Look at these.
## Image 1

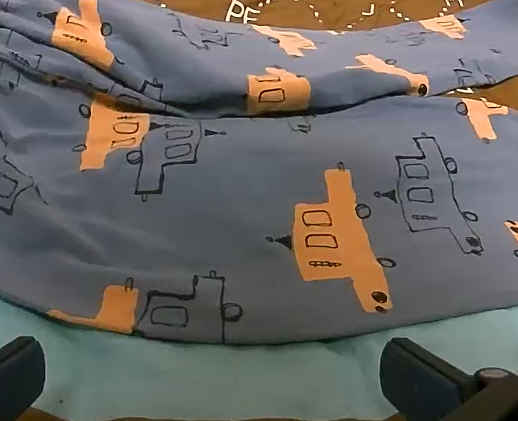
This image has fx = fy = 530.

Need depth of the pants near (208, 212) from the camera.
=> 26.4 cm
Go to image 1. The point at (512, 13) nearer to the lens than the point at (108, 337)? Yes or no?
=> No
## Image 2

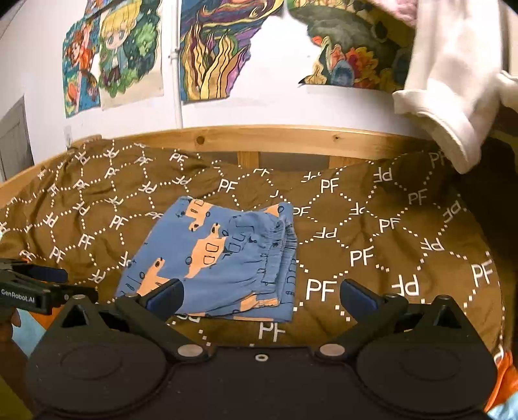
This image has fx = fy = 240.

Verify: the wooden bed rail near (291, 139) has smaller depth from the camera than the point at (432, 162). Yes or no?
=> No
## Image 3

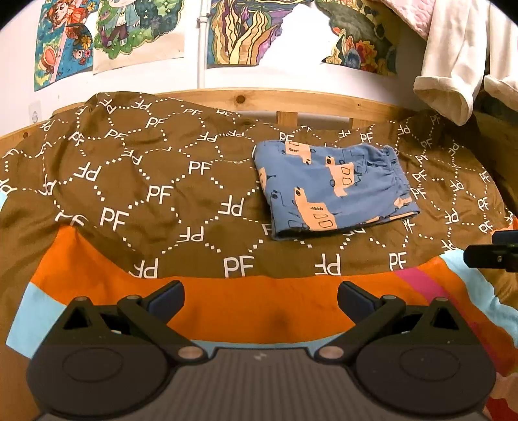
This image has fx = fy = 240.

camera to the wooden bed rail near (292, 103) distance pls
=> 50.5 cm
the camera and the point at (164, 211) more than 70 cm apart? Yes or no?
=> No
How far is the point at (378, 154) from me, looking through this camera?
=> 33.9 cm
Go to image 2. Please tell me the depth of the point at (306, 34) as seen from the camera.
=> 39.8 cm
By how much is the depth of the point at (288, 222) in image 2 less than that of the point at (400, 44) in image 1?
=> 14.1 cm
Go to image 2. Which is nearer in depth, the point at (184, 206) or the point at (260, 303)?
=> The point at (260, 303)
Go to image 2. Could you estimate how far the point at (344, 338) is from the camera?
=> 6.2 cm
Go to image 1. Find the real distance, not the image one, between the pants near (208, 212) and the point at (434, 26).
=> 37.0 cm
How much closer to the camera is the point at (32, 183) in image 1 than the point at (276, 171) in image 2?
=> 22.7 cm
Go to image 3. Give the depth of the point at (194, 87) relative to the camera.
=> 51.3 cm
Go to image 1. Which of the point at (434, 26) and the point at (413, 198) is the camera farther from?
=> The point at (434, 26)
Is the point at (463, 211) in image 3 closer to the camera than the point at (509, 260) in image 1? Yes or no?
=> No
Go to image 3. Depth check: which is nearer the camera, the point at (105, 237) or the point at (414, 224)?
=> The point at (105, 237)
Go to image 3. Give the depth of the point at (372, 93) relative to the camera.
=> 56.1 cm
